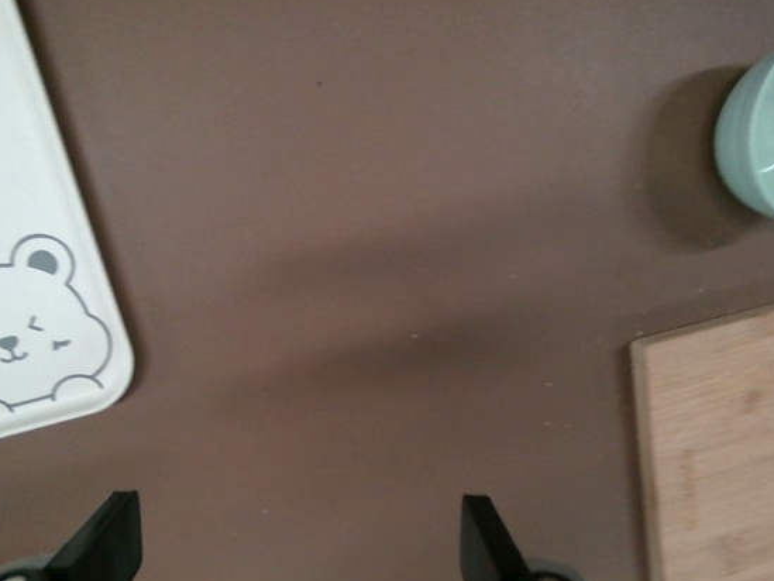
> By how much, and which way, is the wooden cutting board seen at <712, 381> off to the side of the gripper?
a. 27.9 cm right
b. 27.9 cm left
a
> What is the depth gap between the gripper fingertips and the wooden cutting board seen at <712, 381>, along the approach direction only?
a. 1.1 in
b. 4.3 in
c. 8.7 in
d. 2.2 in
c
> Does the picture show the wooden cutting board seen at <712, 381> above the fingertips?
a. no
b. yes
b
